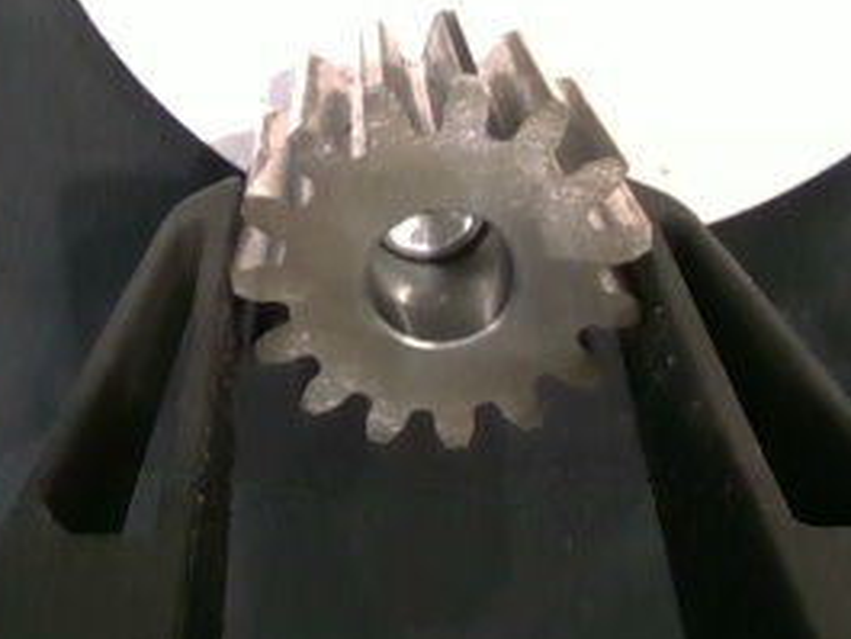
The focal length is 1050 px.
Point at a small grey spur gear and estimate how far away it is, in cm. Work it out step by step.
Position in the image: (464, 271)
Endpoints: (275, 303), (621, 157)
Span in the image = sqrt((621 - 275)**2 + (303 - 157)**2) = 376 px
Actual span ~ 3.6 cm
Depth = focal length * actual span / span in the image = 1050 * 3.6 / 376 = 10.1 cm
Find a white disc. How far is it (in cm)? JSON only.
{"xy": [765, 14], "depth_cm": 13.4}
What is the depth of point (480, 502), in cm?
17.3
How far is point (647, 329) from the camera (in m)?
0.103
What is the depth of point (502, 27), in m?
0.138
